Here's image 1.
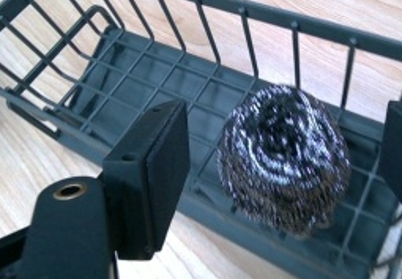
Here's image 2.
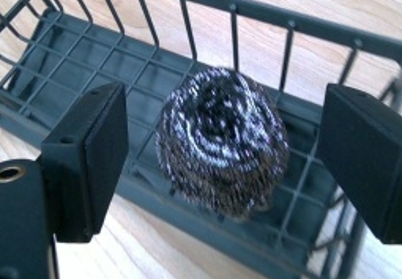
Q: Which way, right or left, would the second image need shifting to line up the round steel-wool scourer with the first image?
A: right
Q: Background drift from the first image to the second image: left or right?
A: left
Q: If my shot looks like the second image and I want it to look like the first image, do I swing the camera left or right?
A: left
